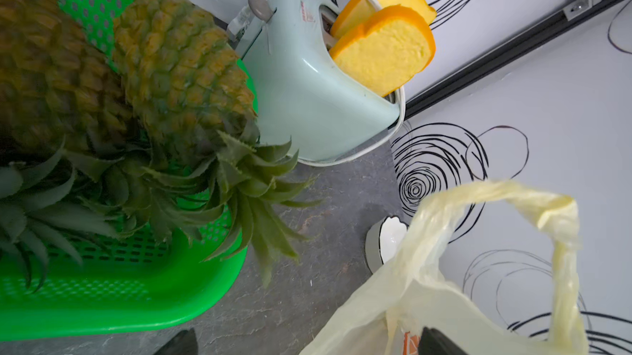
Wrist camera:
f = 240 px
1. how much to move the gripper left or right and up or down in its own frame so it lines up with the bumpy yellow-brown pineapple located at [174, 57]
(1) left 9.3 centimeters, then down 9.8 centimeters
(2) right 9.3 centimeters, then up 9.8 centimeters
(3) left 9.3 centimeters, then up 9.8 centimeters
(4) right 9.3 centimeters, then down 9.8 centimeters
(3)
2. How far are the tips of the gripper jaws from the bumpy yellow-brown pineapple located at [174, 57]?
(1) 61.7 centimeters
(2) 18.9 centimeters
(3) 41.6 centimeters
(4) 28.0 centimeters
(2)
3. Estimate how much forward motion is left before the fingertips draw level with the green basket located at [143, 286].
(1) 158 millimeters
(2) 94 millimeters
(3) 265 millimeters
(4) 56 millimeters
(2)
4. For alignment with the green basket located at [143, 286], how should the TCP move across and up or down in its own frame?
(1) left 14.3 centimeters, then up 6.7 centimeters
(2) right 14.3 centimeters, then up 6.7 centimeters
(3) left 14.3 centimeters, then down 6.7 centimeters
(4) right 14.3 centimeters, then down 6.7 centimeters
(3)
